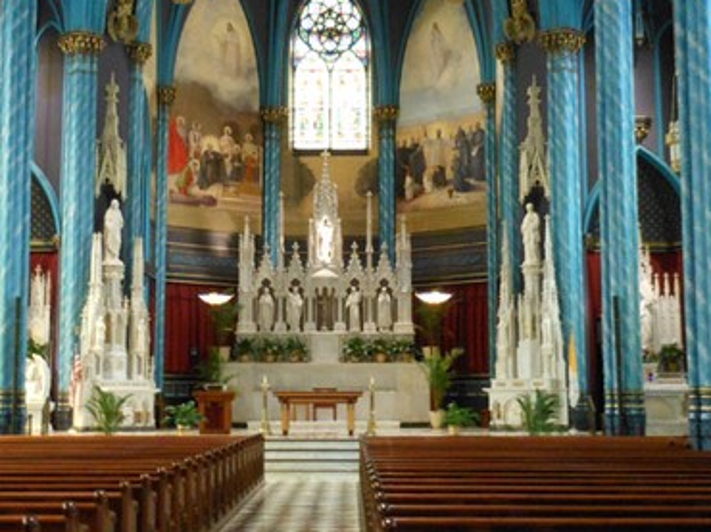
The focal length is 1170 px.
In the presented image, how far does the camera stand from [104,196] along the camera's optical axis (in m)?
31.0

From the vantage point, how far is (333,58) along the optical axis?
39269 mm

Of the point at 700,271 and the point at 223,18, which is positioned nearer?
the point at 700,271

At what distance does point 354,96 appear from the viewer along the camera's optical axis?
39.3m

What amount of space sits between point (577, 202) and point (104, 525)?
18.9 metres

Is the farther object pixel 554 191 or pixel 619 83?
pixel 554 191

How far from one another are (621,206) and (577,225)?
14.3 feet

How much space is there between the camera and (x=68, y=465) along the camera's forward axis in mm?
10991

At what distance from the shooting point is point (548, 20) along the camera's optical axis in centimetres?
2835

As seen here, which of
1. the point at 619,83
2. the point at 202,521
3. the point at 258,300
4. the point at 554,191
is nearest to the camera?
the point at 202,521

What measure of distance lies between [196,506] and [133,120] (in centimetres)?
2091

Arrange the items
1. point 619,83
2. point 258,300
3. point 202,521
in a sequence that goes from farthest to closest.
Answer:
point 258,300
point 619,83
point 202,521

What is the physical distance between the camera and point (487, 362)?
34.5 metres

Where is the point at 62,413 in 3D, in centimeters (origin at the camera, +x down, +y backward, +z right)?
(323, -2561, -643)

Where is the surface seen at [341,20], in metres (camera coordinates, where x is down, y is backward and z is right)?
(-8.34, -39.16, -0.49)

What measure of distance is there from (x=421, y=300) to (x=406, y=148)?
18.6 ft

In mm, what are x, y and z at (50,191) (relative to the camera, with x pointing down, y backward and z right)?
(-2148, -33063, -8697)

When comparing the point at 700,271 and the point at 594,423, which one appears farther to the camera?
the point at 594,423

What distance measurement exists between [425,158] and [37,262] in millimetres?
12734

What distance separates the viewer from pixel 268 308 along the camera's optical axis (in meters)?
33.1

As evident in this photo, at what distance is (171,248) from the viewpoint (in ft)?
117

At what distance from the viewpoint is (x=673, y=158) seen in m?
32.1

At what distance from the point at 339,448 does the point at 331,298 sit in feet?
30.7
